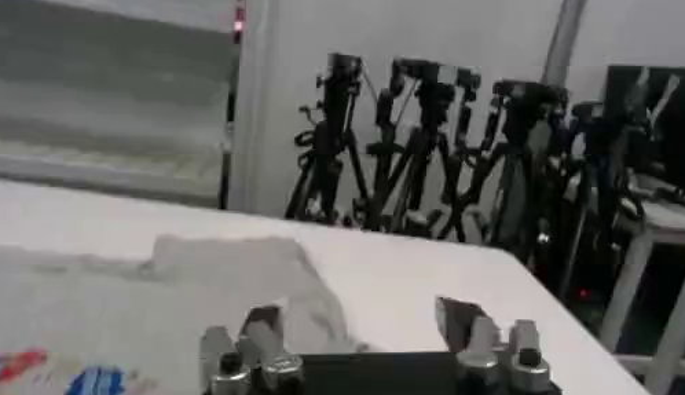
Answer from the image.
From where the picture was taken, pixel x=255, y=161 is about 1.60 m away.
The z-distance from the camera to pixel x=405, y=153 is 1.25 m.
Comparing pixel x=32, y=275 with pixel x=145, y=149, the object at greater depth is pixel x=145, y=149.
